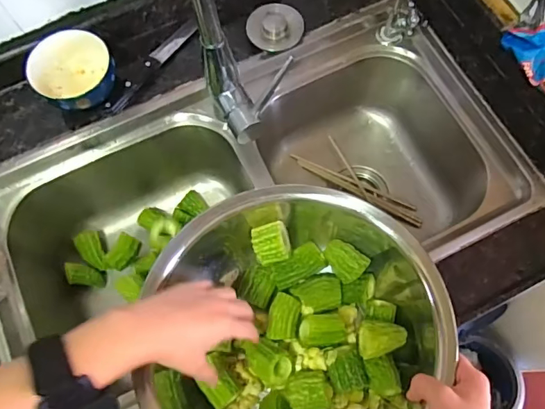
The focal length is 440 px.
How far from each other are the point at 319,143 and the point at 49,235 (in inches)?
18.26

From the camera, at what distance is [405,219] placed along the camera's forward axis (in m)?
0.74

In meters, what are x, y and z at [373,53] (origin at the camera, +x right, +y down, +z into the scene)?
(0.155, -0.228, 0.683)

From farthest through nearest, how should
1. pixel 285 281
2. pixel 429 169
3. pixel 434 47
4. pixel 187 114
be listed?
pixel 429 169
pixel 434 47
pixel 187 114
pixel 285 281

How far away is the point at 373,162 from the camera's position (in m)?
0.80

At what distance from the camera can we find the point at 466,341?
3.354 ft

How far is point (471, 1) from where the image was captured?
0.65m

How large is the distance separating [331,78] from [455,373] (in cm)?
53.7

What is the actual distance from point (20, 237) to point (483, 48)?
28.21 inches

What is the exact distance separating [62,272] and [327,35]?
55.0 centimetres

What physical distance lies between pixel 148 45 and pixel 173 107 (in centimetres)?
11.1

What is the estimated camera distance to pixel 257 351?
469 mm

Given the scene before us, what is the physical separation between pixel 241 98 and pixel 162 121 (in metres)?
0.14

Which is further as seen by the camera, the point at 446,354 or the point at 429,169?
the point at 429,169

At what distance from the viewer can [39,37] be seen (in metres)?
0.62

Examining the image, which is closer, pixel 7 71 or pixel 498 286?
pixel 498 286

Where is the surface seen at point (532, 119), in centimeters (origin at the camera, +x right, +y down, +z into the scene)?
(36.8, -11.9, 61.4)

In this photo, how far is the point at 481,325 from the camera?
1.00m

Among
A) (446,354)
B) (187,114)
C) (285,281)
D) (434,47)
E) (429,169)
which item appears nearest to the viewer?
(446,354)

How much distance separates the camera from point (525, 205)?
1.896 ft

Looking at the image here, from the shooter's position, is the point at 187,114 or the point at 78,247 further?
the point at 78,247

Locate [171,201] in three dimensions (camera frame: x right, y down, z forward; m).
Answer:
(-0.172, -0.004, 0.773)

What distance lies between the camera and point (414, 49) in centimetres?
70.1
